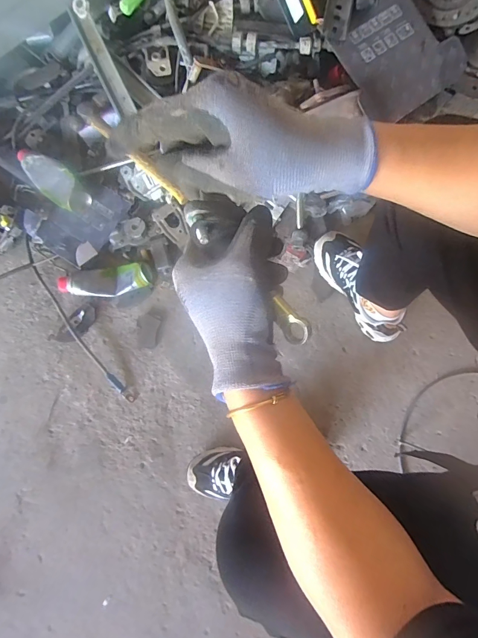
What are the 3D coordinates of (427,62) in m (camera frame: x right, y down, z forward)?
(0.388, -0.526, 0.749)

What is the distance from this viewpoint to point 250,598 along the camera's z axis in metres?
0.299

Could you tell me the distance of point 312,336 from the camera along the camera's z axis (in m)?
0.810

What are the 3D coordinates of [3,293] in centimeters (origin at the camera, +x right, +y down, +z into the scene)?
(-54.8, -5.9, 84.9)

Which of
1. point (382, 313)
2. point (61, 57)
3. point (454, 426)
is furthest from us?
point (61, 57)

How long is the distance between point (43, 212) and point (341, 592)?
894mm

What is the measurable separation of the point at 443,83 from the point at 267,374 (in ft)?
2.782

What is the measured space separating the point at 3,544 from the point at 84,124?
0.909 metres

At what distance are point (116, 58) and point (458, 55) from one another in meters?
0.731

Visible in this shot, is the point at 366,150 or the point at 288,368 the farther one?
the point at 288,368

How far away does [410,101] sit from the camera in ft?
2.445

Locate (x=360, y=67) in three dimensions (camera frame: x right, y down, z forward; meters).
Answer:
(0.240, -0.497, 0.723)

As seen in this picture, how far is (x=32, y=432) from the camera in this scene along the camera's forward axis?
79.1 cm

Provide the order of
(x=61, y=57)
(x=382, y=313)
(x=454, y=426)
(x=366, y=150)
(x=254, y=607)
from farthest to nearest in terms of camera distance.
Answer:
(x=61, y=57) → (x=454, y=426) → (x=382, y=313) → (x=254, y=607) → (x=366, y=150)

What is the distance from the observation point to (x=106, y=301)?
83.4 centimetres

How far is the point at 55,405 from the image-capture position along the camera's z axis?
80.4 centimetres

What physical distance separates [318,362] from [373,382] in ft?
0.418

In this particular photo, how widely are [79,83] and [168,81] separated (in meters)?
0.213

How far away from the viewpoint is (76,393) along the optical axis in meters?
0.807

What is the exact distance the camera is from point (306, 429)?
0.251 metres

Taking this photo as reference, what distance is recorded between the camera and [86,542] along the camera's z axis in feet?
2.439

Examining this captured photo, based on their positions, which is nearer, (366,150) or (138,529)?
(366,150)
